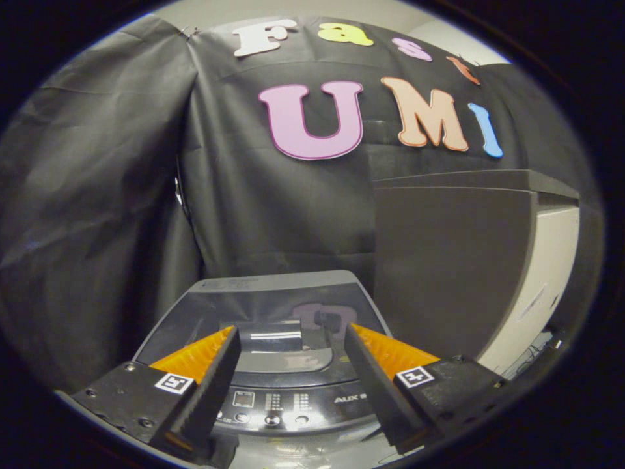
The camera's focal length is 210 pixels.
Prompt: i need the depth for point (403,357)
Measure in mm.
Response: 89

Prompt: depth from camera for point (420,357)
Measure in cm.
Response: 8.6

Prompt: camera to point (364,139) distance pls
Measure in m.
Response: 0.520

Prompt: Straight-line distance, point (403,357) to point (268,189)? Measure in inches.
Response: 21.4

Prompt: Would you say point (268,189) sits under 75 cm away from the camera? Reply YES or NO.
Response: YES.

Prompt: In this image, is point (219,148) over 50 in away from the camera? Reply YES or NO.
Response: NO.

